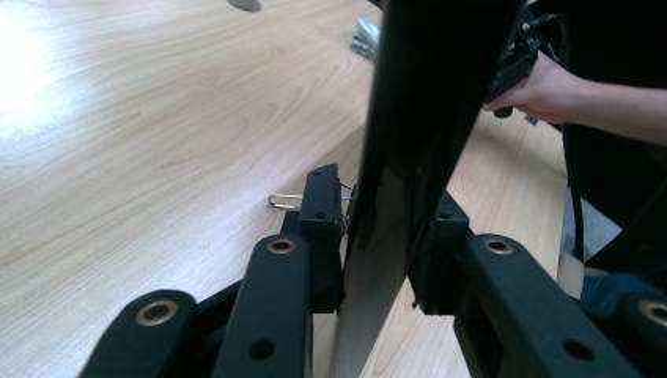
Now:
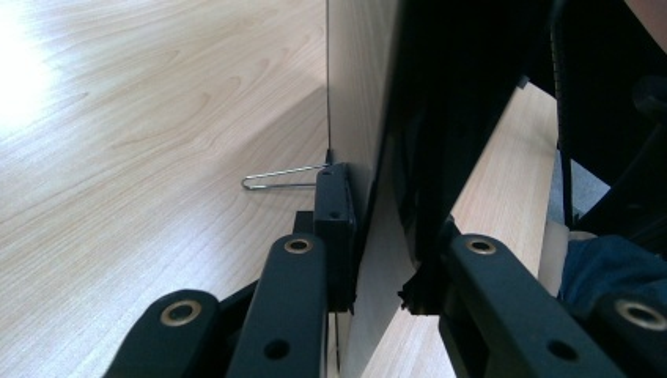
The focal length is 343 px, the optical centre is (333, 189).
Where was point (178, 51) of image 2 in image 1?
[220, 76]
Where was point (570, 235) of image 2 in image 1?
[585, 270]
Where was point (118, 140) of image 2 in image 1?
[167, 160]
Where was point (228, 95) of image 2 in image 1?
[266, 120]
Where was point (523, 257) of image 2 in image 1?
hidden
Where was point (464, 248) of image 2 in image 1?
on the gripper
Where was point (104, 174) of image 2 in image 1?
[155, 191]
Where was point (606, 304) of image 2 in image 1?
on the gripper
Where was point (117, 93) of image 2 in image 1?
[165, 115]
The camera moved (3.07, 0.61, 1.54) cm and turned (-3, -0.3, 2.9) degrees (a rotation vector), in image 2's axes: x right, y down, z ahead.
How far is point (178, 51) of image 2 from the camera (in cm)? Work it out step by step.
Same point in image 1: (220, 76)
Lens distortion: small
With the camera's turn undone = (220, 76) rotated by (3, 0.3, -2.9) degrees = (214, 62)
Disparity in x = 214 - 178 = 36 px
Pixels from centre = 214 - 333 = -119 px
Depth = (focal length * move right - pixels from centre * move ahead) / disparity = (343 * 3.07 - (-119) * 1.54) / 36 = (1053.01 - (-183.26)) / 36 = 1236.27 / 36 = 34.3 cm
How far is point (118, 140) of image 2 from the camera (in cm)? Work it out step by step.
Same point in image 1: (167, 160)
Lens distortion: small
With the camera's turn undone = (167, 160) rotated by (3, 0.3, -2.9) degrees = (167, 150)
Disparity in x = 167 - 118 = 49 px
Pixels from centre = 167 - 333 = -166 px
Depth = (focal length * move right - pixels from centre * move ahead) / disparity = (343 * 3.07 - (-166) * 1.54) / 49 = (1053.01 - (-255.64)) / 49 = 1308.65 / 49 = 26.7 cm
